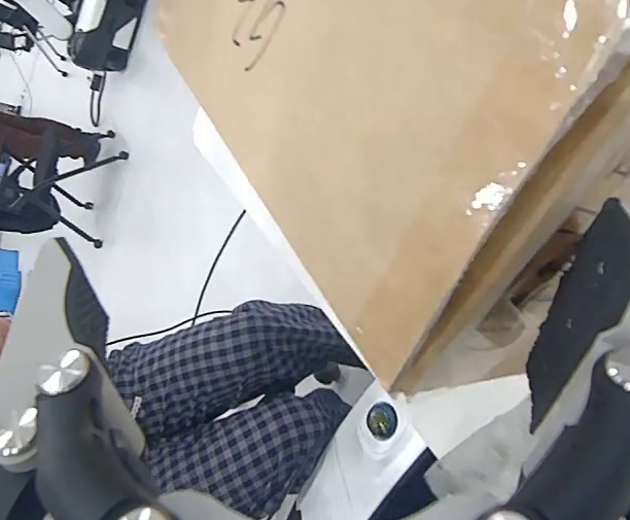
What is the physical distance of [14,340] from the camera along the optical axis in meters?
0.10

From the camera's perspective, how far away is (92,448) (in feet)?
0.25

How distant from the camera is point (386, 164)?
13.4 centimetres

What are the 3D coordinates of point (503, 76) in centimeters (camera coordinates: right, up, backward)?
(4.1, 4.0, -10.2)

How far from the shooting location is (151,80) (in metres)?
2.75

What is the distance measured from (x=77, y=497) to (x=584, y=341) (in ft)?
0.26

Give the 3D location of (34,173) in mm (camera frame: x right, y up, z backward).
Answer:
(-1629, 497, -2880)

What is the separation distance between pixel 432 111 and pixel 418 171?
0.61 inches

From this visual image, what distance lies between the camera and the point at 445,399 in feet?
1.07

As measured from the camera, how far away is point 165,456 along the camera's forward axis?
2.742 ft

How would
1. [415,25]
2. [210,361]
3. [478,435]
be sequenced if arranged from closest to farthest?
[415,25] → [478,435] → [210,361]

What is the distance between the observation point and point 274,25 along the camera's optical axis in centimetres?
19.2

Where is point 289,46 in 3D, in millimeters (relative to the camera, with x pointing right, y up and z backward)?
(-11, 80, -181)

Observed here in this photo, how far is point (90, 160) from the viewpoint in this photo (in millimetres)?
3045

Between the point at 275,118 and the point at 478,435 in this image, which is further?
the point at 478,435

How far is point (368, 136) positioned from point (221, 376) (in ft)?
2.44

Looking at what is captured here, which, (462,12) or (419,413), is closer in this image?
(462,12)

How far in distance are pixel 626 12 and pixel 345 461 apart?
0.73 meters

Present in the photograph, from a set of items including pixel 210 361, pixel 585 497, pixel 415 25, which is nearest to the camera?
pixel 585 497

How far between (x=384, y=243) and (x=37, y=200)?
3213 millimetres

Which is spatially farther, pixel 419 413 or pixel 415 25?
pixel 419 413

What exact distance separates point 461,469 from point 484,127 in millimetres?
256

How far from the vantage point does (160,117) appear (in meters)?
2.58
